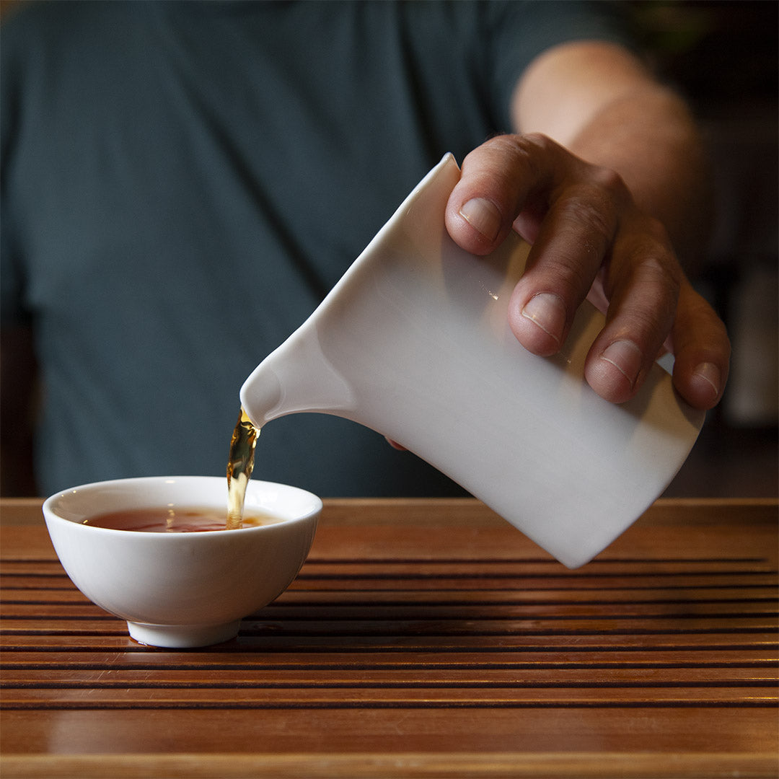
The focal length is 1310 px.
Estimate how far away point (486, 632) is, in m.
0.395
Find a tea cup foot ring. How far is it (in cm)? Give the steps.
Pixel: (183, 634)
Edges: (130, 635), (237, 632)
Size in the image = sqrt((237 - 130)^2 + (635 - 632)^2) = 107 px
Actual size ≈ 3.1 cm
Distance = focal length * actual size / size in the image = 1310 * 3.1 / 107 = 38.0 cm
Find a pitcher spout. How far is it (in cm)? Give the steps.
Pixel: (296, 381)
Edges: (241, 397), (338, 371)
Size in the image = sqrt((338 - 241)^2 + (397 - 371)^2) = 100 px
Actual size ≈ 2.9 cm
Distance = focal length * actual size / size in the image = 1310 * 2.9 / 100 = 38.0 cm
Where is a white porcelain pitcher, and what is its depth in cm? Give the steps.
Pixel: (477, 385)
Edges: (328, 294), (658, 494)
Size in the image = sqrt((658 - 328)^2 + (494 - 294)^2) = 386 px
Actual size ≈ 11.1 cm
Distance = focal length * actual size / size in the image = 1310 * 11.1 / 386 = 37.7 cm
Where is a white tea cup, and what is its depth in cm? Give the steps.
Pixel: (181, 562)
Edges: (57, 553), (304, 557)
Size in the image = sqrt((304 - 57)^2 + (557 - 553)^2) = 247 px
Actual size ≈ 7.0 cm
Distance = focal length * actual size / size in the image = 1310 * 7.0 / 247 = 37.1 cm
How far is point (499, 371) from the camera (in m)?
0.373
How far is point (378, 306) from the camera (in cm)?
36.2
